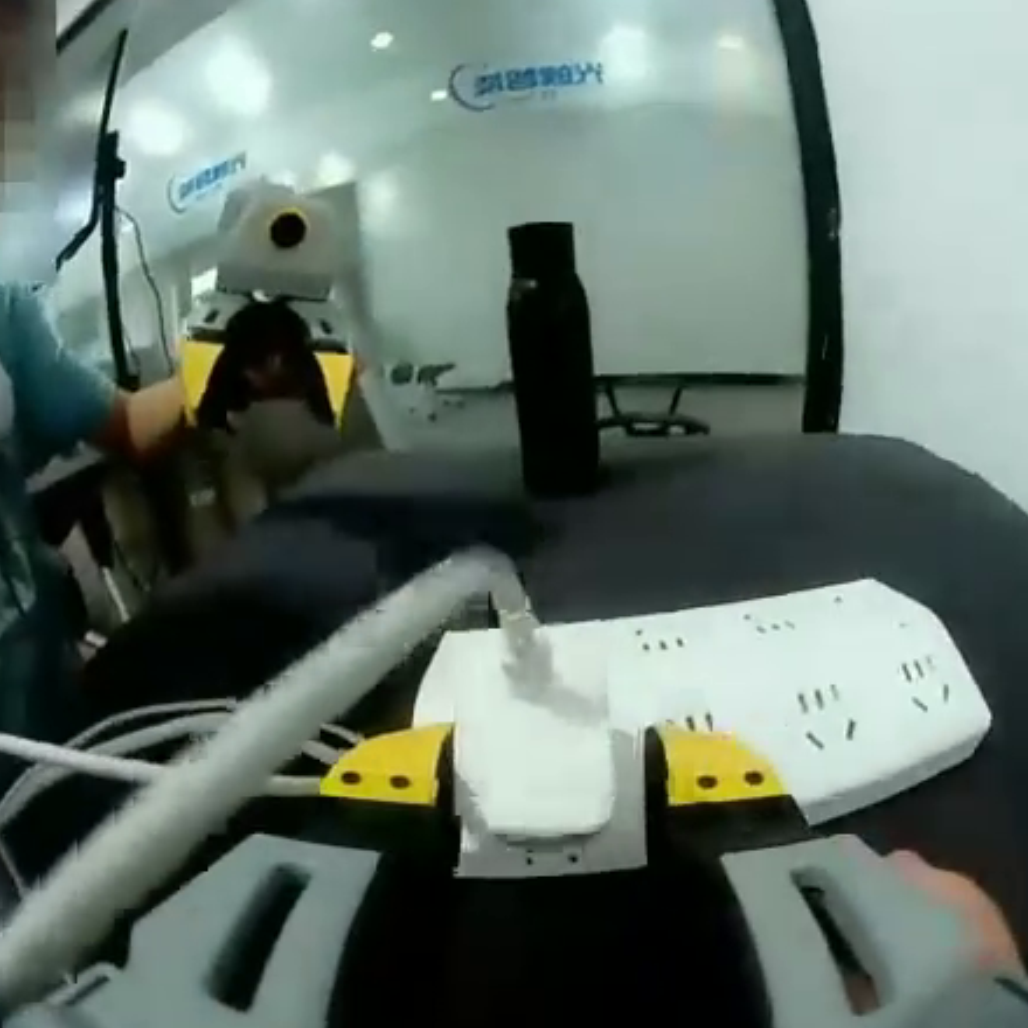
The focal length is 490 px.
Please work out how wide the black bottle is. 0.059 metres.
